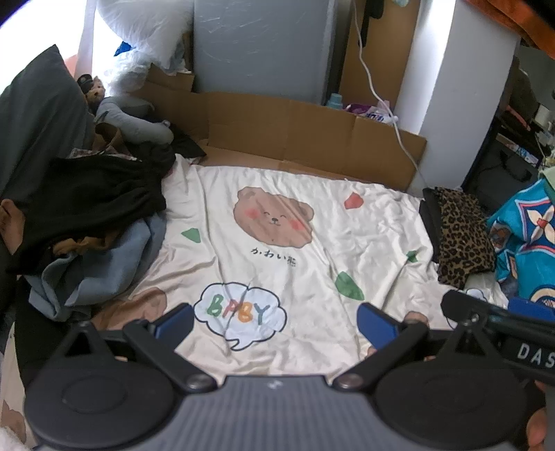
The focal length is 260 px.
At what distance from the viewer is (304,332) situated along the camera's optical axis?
0.435m

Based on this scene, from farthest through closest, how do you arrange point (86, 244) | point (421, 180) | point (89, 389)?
point (421, 180)
point (86, 244)
point (89, 389)

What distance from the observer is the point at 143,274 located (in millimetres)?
468

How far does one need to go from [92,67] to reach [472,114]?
1.272m

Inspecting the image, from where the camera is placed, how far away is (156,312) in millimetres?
428

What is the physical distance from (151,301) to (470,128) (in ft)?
3.189

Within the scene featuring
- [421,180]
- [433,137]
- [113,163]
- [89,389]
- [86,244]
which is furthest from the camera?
[421,180]

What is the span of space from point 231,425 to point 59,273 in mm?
510

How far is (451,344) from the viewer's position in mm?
68

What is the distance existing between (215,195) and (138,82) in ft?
1.762

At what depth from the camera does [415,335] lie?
3.14 inches

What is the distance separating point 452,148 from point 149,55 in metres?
1.028

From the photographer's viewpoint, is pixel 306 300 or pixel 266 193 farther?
pixel 266 193

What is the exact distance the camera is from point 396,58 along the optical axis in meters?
0.703

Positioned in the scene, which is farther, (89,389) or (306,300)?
(306,300)

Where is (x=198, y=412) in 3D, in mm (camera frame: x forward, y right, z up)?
(46, -18, -38)

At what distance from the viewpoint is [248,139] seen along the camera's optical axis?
835mm

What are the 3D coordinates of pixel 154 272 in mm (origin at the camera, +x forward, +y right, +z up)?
(475, -250, -60)

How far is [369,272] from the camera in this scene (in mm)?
538

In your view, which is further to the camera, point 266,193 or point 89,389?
point 266,193

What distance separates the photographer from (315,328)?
0.442m

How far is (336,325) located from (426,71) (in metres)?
0.786

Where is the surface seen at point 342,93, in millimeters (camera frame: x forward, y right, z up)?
(878, 269, 609)
